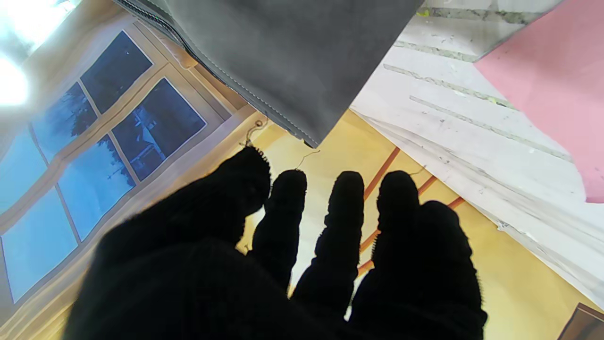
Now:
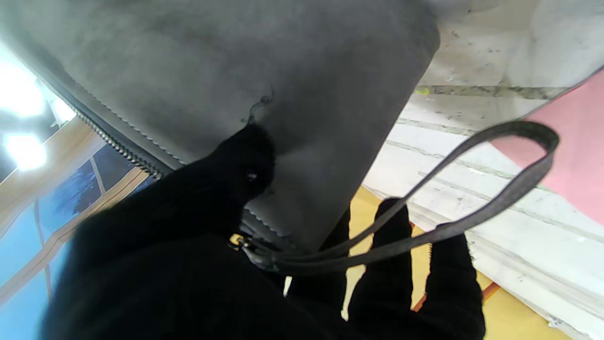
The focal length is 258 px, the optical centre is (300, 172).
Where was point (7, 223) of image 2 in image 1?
[4, 145]
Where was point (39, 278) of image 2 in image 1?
[52, 195]
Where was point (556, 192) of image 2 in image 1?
[519, 110]
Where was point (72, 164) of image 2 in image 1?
[60, 86]
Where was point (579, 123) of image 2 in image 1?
[544, 47]
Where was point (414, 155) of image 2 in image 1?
[407, 79]
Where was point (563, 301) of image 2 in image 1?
[511, 207]
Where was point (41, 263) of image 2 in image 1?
[49, 182]
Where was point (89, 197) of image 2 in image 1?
[85, 119]
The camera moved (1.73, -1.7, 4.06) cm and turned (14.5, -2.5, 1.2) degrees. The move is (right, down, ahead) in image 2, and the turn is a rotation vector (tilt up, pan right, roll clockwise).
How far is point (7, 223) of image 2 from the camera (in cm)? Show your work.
Match in image 1: (4, 145)
Lens distortion: too large to triangulate
Depth ≈ 78.8 cm
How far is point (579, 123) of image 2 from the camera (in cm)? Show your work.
Match in image 1: (544, 47)
Lens distortion: too large to triangulate
Depth ≈ 13.9 cm
